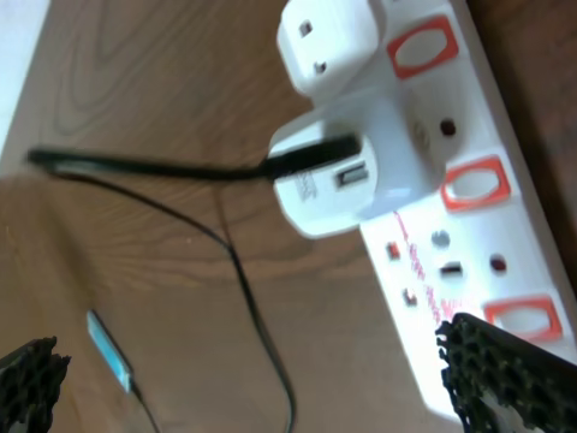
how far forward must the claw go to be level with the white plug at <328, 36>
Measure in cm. Approximately 10.6 centimetres
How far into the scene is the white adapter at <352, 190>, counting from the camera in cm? Approximately 14.0 centimetres
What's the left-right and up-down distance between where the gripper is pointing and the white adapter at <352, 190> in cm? Right: 4.2 centimetres / up: 2.1 centimetres
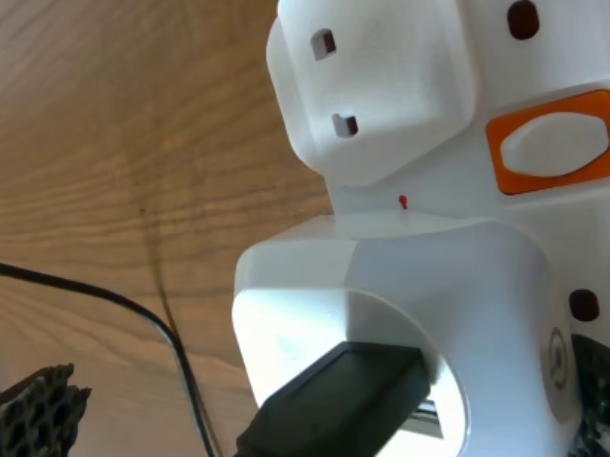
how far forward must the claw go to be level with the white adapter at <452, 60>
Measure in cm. Approximately 2.1 centimetres
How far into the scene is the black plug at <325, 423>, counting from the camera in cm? Approximately 6.2 centimetres
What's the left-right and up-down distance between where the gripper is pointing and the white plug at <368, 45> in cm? Right: 1.5 centimetres / up: 6.1 centimetres
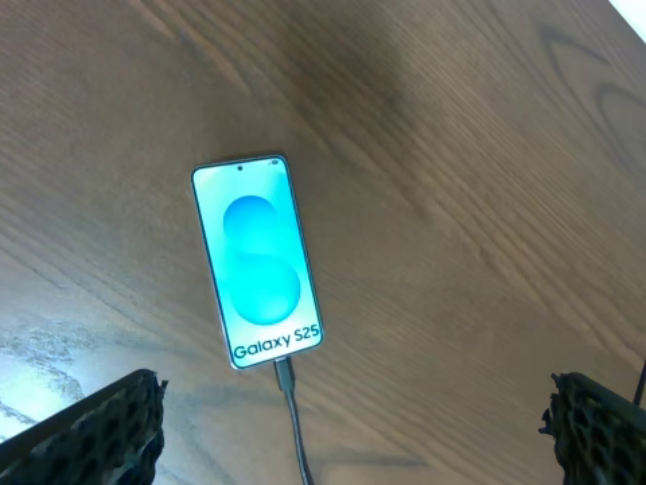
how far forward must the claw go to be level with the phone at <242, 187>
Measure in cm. Approximately 22.5 centimetres
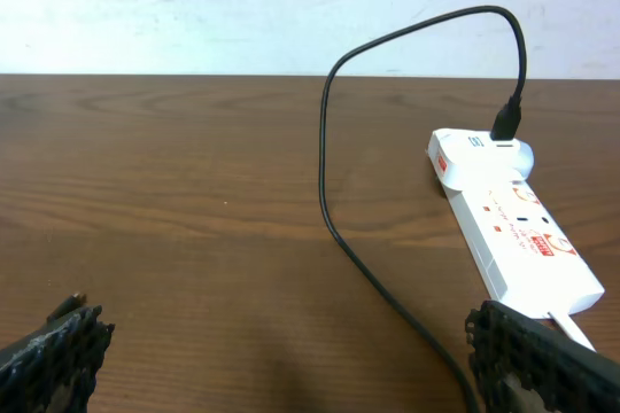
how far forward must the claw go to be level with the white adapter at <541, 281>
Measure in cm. Approximately 12.1 centimetres
